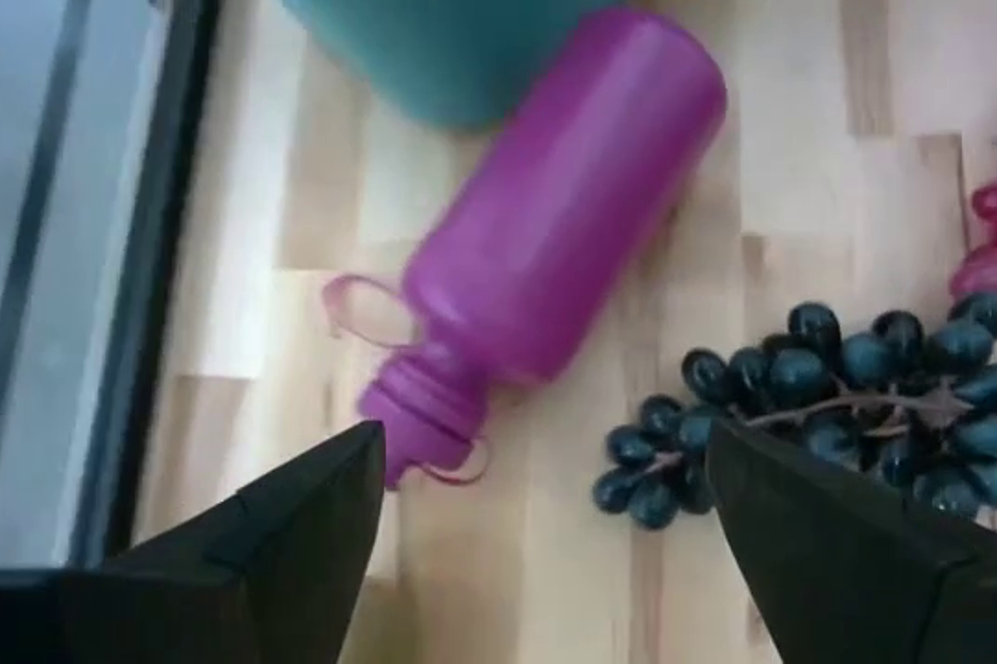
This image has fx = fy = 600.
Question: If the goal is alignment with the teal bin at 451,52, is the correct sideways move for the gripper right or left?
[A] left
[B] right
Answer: [A] left

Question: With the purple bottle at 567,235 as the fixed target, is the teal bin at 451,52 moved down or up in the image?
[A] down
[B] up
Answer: [A] down

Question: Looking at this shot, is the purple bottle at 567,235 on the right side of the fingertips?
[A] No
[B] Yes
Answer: [B] Yes

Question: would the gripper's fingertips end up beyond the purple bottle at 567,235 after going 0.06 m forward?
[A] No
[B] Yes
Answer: [A] No

